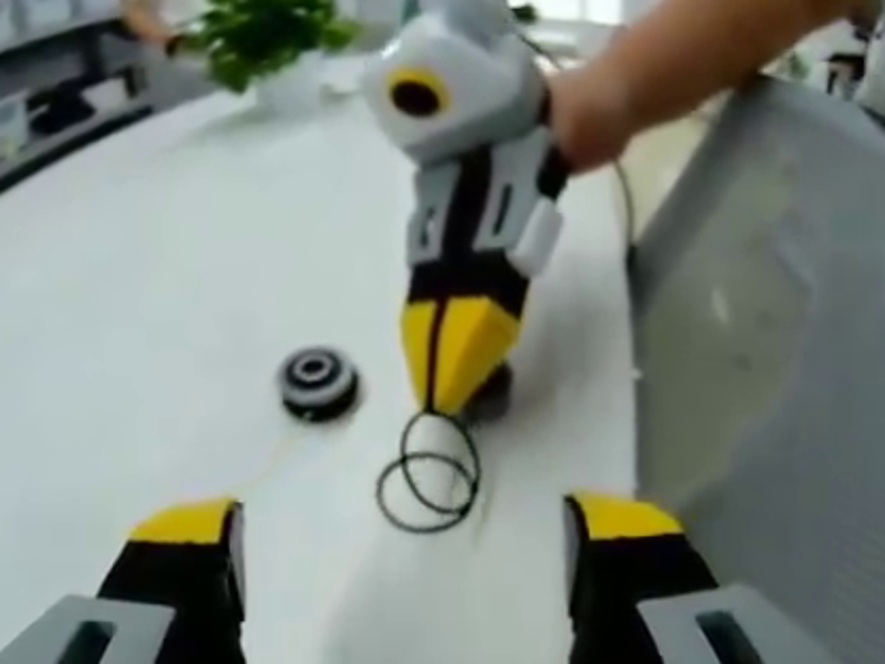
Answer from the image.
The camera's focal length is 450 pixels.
(1) Is the potted plant @ (264, 35) farther from the camera than the small round metal wheel @ (315, 382), or is it the other way around? Format: JSON
Solution: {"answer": "potted plant"}
(2) How wide is the small round metal wheel @ (315, 382) where the fingers would close on it in cm? Format: JSON
Solution: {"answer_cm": 4.0}
(3) How far would I have to move to get from the potted plant @ (264, 35) to the small round metal wheel @ (315, 382) in a straight line in cm? Format: JSON
Solution: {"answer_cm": 74.1}
